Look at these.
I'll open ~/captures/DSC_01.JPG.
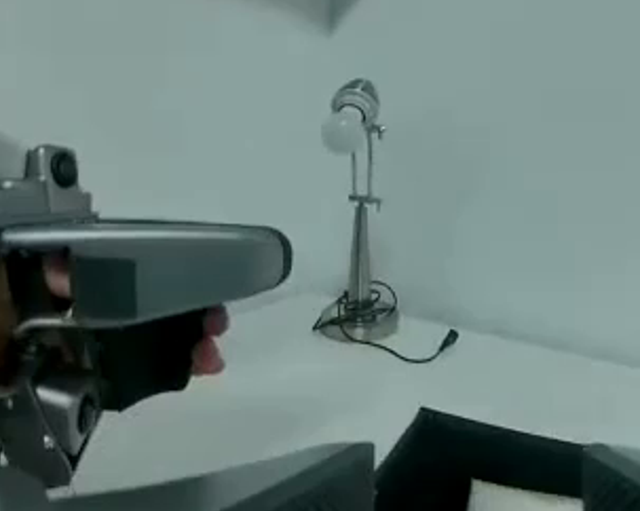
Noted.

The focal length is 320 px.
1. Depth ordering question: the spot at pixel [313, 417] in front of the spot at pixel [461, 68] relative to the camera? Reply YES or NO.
YES.
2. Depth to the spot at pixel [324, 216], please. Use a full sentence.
The spot at pixel [324, 216] has a depth from the camera of 86.8 centimeters.
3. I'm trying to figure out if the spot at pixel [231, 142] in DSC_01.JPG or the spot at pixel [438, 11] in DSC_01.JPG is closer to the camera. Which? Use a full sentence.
Of the spot at pixel [231, 142] in DSC_01.JPG and the spot at pixel [438, 11] in DSC_01.JPG, the one in front from the camera's view is the spot at pixel [438, 11] in DSC_01.JPG.
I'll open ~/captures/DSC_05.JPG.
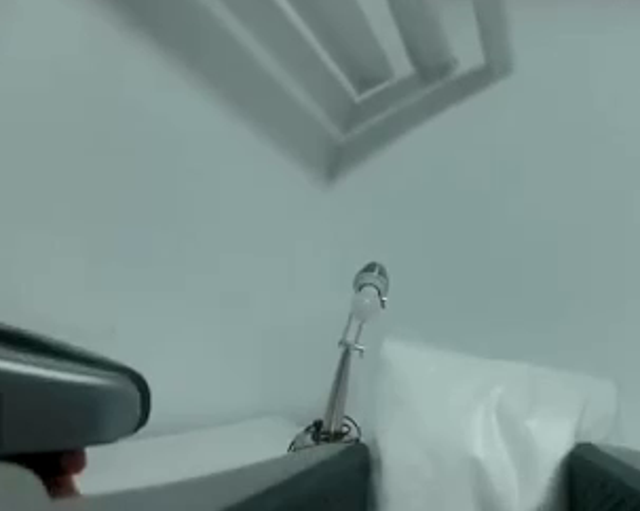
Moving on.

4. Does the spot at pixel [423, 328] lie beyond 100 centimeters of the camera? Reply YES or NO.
NO.
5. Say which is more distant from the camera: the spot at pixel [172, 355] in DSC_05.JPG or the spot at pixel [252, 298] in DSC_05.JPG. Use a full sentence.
Seen from the camera, of the spot at pixel [172, 355] in DSC_05.JPG and the spot at pixel [252, 298] in DSC_05.JPG the further one is the spot at pixel [252, 298] in DSC_05.JPG.
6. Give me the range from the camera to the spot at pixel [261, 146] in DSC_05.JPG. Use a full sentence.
The z-distance from the camera to the spot at pixel [261, 146] in DSC_05.JPG is 85.0 centimeters.
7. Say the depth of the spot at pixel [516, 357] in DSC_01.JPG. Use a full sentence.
The spot at pixel [516, 357] in DSC_01.JPG has a depth from the camera of 43.1 centimeters.
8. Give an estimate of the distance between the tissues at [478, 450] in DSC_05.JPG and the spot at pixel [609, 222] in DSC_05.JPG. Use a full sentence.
Measured in 3D, the distance from the tissues at [478, 450] in DSC_05.JPG to the spot at pixel [609, 222] in DSC_05.JPG is 74.4 centimeters.
